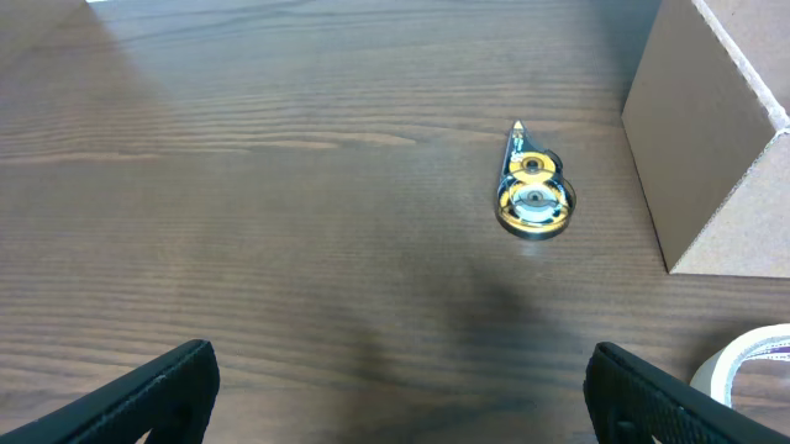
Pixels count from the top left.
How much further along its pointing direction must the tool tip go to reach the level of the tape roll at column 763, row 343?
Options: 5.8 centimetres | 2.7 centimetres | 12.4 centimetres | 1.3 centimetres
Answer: 5.8 centimetres
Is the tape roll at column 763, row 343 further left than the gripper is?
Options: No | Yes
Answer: No
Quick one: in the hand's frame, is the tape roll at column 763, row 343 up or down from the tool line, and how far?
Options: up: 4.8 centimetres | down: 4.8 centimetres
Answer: down: 4.8 centimetres
